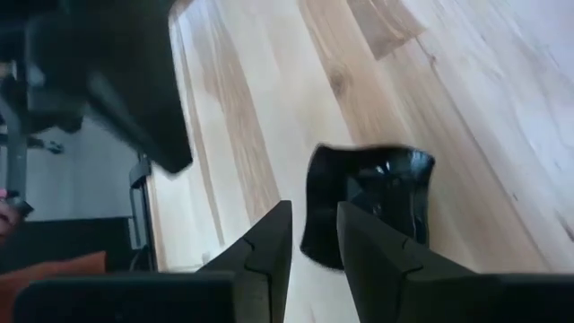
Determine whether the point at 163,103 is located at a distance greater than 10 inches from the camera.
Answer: no
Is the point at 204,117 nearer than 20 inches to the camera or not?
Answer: yes
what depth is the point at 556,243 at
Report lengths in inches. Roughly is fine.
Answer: about 6 inches
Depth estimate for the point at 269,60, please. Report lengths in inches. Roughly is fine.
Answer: about 12 inches
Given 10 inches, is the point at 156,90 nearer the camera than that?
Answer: yes
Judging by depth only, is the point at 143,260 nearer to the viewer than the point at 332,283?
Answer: no
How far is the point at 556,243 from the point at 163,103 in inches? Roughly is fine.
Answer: about 9 inches
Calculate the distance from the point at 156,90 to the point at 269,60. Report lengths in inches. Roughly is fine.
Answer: about 7 inches
